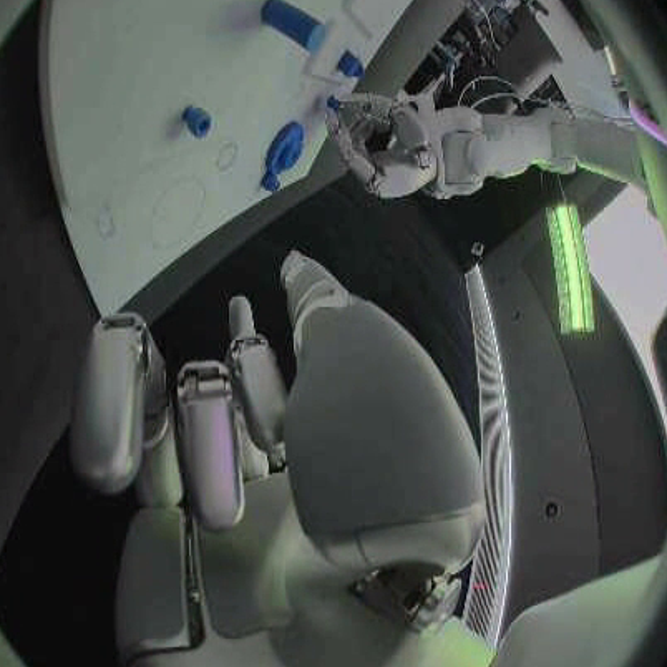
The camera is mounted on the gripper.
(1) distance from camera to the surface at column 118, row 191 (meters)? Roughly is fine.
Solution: 0.09 m
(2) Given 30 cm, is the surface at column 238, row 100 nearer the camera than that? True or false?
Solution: true
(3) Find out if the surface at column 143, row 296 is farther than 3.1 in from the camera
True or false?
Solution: true
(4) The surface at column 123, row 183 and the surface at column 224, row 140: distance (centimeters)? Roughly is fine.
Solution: 9 cm
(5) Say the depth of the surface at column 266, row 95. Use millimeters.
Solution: 149 mm
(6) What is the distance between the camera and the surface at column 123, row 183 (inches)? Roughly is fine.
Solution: 3 in
